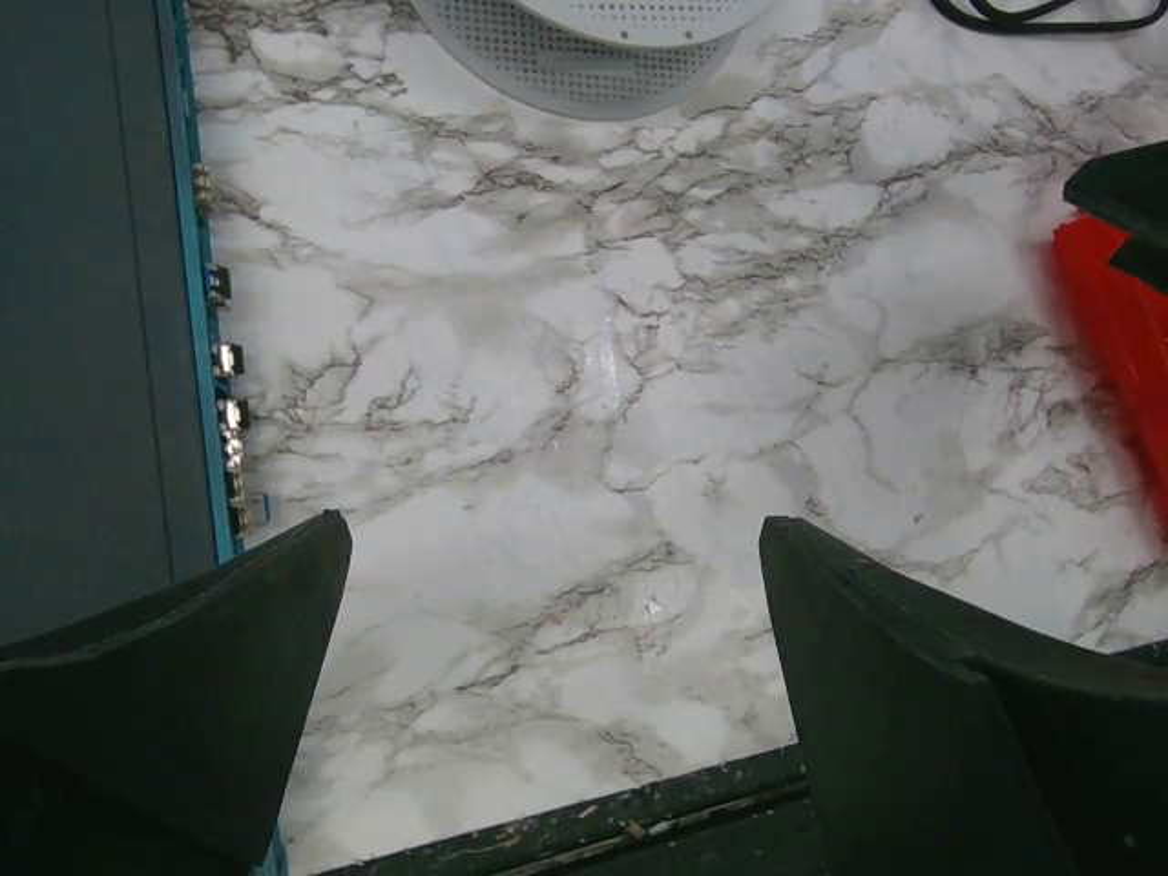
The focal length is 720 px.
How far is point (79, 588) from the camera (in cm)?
25.3
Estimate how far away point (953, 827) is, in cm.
7.7
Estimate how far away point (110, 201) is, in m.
0.26
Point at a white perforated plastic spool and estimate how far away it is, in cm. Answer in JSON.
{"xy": [566, 73], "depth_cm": 36.1}
